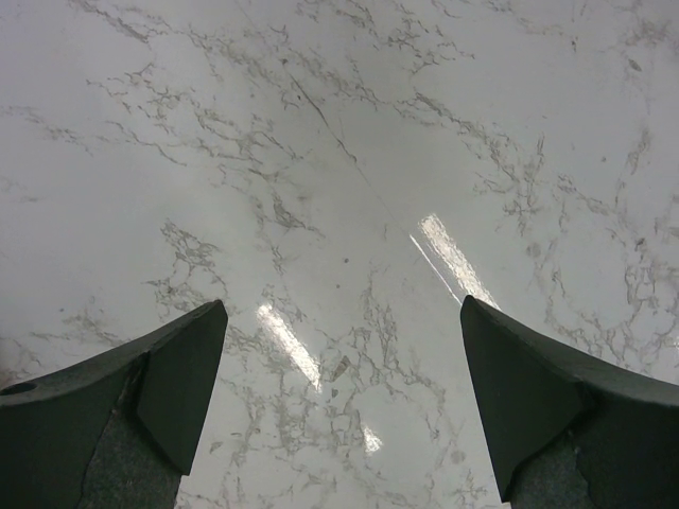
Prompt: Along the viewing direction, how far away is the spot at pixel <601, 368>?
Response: 8.5 centimetres

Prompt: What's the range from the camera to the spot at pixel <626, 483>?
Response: 6.5 centimetres

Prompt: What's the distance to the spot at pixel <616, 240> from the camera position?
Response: 35.8 centimetres

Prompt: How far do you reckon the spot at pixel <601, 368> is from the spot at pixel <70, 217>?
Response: 37.0 centimetres

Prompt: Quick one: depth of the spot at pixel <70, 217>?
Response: 32.9 centimetres

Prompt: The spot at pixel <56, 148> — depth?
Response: 32.3 centimetres

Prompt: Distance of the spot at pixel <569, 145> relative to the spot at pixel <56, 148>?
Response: 41.6 centimetres

